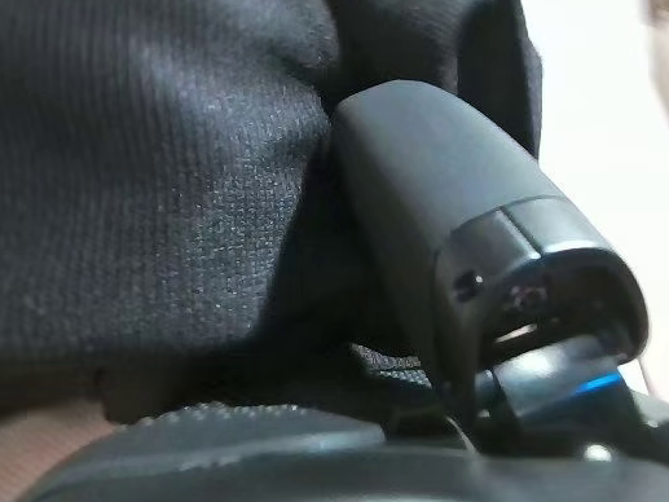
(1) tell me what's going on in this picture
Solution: it's a close-up of a dark gripper finger with a metallic joint right up against some folded dark cloth, with a bright area off to the right.
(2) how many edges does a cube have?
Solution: twelve edges
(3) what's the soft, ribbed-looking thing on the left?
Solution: it's a piece of dark fabric with a fine ribbed texture.
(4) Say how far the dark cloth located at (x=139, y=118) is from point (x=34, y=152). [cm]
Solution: ~1.8 cm.
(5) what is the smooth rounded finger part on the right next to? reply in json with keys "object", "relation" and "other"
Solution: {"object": "smooth rounded finger part", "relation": "next to", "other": "dark fabric"}
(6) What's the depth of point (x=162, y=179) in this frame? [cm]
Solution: ~7.4 cm.
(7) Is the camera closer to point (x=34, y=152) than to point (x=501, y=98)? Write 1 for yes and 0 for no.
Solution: 1
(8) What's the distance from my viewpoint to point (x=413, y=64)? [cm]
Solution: ~9.3 cm.
